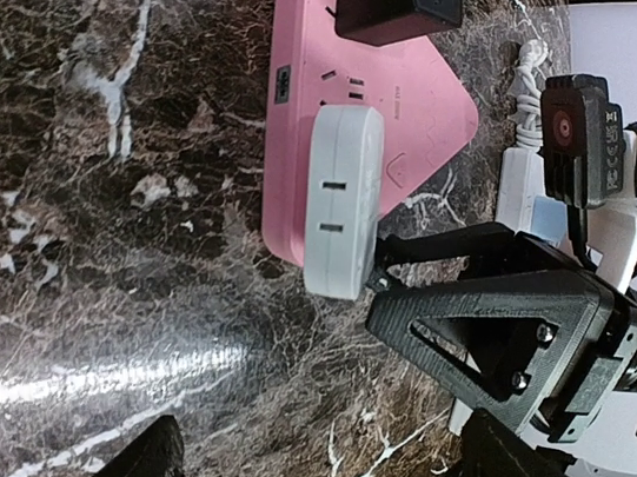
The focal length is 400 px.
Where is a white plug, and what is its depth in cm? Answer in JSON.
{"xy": [350, 132], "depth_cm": 12.7}
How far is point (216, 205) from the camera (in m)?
0.17
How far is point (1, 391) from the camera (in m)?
0.12
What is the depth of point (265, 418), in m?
0.21
